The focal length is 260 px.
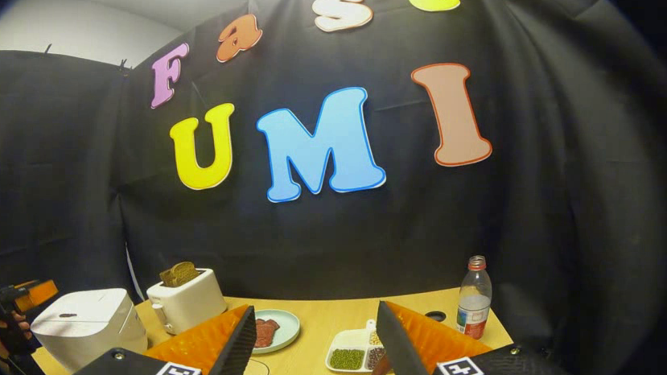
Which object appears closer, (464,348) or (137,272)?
(464,348)

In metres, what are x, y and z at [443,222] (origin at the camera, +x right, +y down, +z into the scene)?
(0.274, 0.095, 0.592)

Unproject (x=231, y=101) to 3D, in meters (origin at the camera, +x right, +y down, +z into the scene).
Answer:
(-0.332, -0.328, 0.767)

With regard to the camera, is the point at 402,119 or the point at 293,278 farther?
the point at 293,278

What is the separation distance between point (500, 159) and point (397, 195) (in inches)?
11.38

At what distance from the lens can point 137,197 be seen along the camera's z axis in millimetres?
901

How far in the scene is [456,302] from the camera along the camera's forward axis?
53.1cm

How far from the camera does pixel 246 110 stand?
74.9 cm

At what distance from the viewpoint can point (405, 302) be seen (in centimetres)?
59.8

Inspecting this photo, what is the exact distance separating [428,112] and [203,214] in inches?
30.62

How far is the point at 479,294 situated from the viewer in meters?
0.337

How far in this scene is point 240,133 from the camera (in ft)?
2.483

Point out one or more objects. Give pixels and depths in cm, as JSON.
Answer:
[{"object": "table", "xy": [310, 355], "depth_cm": 43.4}]

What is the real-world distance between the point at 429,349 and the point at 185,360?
0.104m

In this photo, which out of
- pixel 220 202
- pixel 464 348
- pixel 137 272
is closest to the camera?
pixel 464 348

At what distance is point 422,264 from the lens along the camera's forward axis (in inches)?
24.04

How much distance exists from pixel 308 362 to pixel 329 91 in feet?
2.453

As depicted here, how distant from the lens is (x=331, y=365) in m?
0.385
